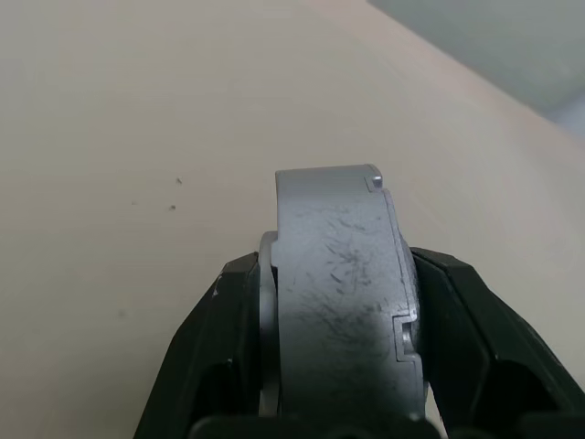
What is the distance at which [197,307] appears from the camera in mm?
73

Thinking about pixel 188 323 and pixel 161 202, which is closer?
pixel 188 323

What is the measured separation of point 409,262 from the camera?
8.3 cm

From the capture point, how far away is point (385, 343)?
70 mm

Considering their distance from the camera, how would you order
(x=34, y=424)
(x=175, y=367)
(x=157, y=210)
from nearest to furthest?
(x=175, y=367), (x=34, y=424), (x=157, y=210)

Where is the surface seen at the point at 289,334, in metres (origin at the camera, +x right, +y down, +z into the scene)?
(-0.001, 0.022, 0.071)

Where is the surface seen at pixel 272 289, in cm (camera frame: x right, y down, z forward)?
(-0.5, 1.5, 8.0)

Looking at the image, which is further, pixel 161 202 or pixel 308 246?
pixel 161 202

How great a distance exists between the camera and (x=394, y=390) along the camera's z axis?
0.224ft

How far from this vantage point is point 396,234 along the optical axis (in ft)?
0.275

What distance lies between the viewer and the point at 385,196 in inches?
3.53

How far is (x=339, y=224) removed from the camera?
0.278 ft

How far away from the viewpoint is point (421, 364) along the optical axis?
0.070 meters

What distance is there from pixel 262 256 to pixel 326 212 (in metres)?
0.018

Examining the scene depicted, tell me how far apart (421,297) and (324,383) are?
2.9 cm

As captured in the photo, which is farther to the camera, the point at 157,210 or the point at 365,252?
the point at 157,210

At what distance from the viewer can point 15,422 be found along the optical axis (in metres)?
0.085

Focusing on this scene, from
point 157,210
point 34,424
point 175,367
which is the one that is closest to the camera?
point 175,367

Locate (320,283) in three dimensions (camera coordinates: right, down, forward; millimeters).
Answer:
(5, 13, 76)

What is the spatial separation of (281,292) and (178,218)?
7.5cm

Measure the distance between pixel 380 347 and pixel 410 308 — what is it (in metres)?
0.010
